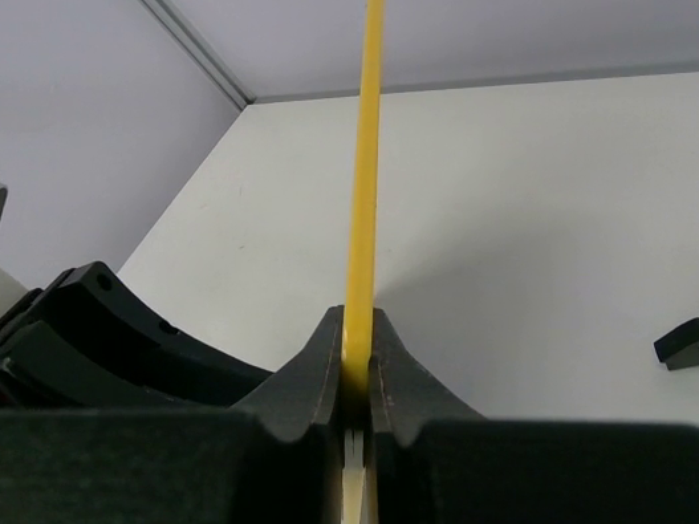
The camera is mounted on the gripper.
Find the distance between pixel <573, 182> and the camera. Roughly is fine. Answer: The image puts pixel <573, 182> at a depth of 41 cm.
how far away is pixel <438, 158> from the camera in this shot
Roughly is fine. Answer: Looking through the camera, pixel <438, 158> is about 52 cm away.
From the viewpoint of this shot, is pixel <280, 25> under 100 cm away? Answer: yes
